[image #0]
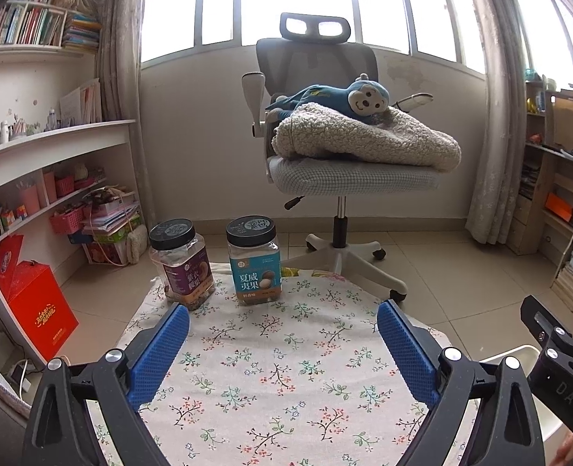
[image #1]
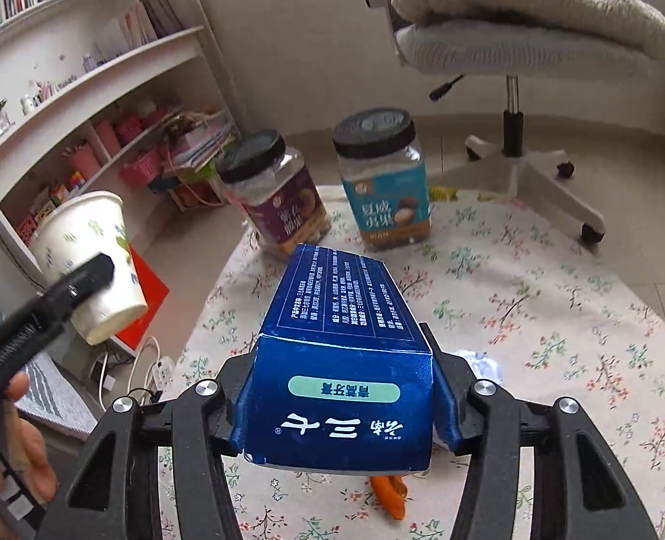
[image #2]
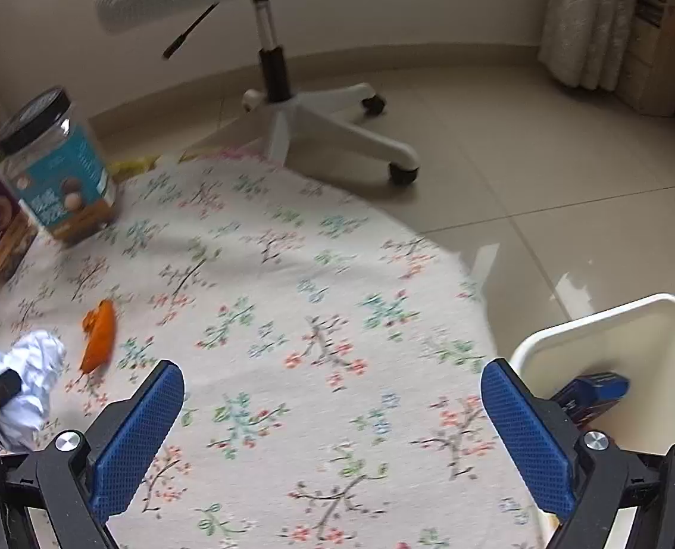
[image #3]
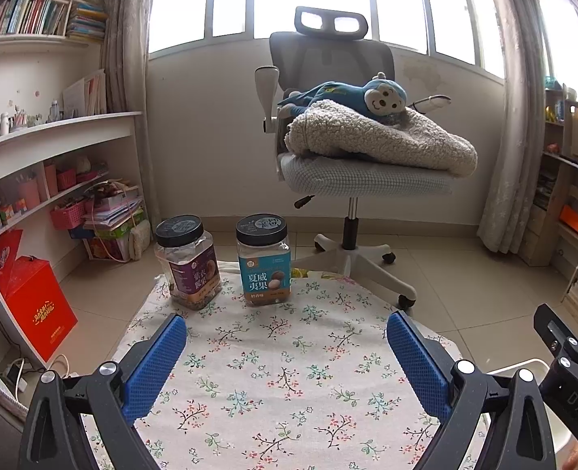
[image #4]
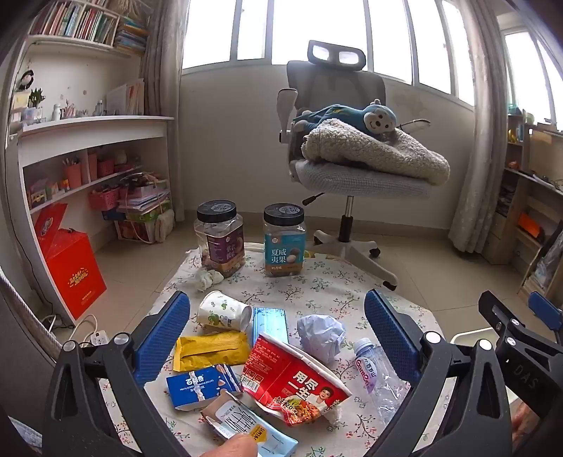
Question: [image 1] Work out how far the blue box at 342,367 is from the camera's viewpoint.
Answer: 9.1 centimeters.

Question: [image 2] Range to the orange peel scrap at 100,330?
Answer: 25.7 centimeters.

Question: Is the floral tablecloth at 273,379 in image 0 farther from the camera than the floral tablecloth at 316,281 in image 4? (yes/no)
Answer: No.

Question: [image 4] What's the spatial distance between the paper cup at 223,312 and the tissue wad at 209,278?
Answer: 14.0 centimeters.

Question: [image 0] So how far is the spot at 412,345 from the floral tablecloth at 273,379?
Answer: 31.3 centimeters.

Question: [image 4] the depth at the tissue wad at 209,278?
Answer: 47.4 centimeters.

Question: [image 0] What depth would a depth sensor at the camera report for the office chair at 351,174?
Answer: 51.4 centimeters.

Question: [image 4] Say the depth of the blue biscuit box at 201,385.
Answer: 24.3 centimeters.

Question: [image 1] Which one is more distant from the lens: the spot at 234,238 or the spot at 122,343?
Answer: The spot at 234,238.

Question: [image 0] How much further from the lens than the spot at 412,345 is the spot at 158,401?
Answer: 18.9 centimeters.

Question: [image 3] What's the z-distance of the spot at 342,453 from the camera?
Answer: 21.8 centimeters.

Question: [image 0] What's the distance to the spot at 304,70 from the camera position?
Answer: 84.9 centimeters.

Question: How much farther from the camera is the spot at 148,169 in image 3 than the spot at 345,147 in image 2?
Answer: 47.1 centimeters.

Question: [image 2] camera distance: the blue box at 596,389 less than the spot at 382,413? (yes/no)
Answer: No.

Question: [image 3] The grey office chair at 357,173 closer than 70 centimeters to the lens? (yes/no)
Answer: Yes.

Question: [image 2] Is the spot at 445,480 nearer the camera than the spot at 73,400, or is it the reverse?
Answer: The spot at 445,480.

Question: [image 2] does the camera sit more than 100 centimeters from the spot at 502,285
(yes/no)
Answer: No.

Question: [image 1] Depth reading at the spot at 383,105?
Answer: 106.9 centimeters.

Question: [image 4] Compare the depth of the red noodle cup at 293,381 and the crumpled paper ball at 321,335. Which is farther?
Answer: The crumpled paper ball.

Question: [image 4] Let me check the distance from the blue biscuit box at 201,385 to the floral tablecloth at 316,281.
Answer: 34.6 centimeters.

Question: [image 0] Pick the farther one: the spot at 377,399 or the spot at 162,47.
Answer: The spot at 162,47.

